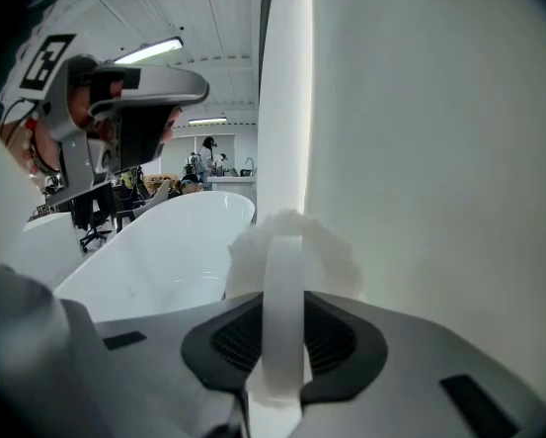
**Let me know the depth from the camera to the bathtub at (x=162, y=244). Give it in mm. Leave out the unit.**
723

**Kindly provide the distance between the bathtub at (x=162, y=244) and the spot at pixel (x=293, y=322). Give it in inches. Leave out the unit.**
34.8

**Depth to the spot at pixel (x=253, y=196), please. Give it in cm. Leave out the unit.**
141.6

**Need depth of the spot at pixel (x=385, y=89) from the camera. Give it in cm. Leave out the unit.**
12.8

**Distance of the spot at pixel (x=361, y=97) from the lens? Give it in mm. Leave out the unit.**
177

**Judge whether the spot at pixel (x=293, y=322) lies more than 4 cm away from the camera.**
yes

